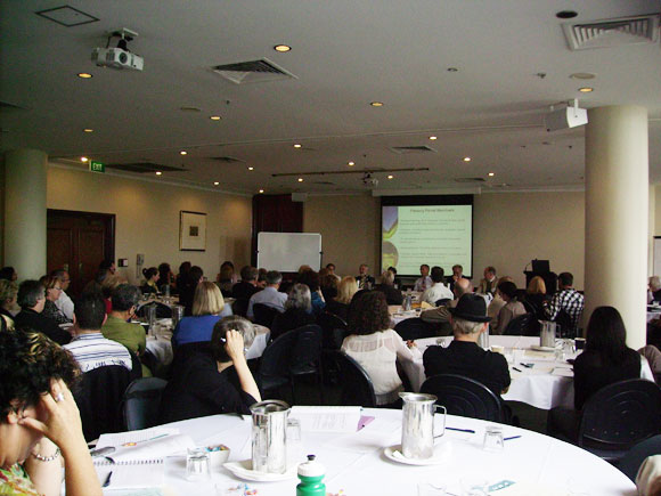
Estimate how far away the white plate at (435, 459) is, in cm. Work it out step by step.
Opposite edges: (383, 455), (448, 456)
True size ≈ 23.2 cm
Size in pixels = √((448 - 383)² + (456 - 455)²) = 65 px
Focal length ≈ 590 px
Depth = focal length · true size / size in pixels = 590 · 23.2 / 65 = 210.6 cm
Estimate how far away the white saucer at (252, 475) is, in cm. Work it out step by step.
Opposite edges: (223, 467), (296, 476)
True size ≈ 24.1 cm
Size in pixels = √((296 - 223)² + (476 - 467)²) = 74 px
Depth = focal length · true size / size in pixels = 590 · 24.1 / 74 = 192.1 cm
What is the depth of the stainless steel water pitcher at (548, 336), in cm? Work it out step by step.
Opposite edges: (548, 320), (547, 348)
True size ≈ 22.5 cm
Size in pixels = √((548 - 547)² + (348 - 320)²) = 28 px
Depth = focal length · true size / size in pixels = 590 · 22.5 / 28 = 474.1 cm
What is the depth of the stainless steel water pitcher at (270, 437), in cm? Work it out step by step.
Opposite edges: (270, 400), (270, 473)
True size ≈ 24.2 cm
Size in pixels = 473 - 400 = 73 px
Depth = focal length · true size / size in pixels = 590 · 24.2 / 73 = 195.6 cm
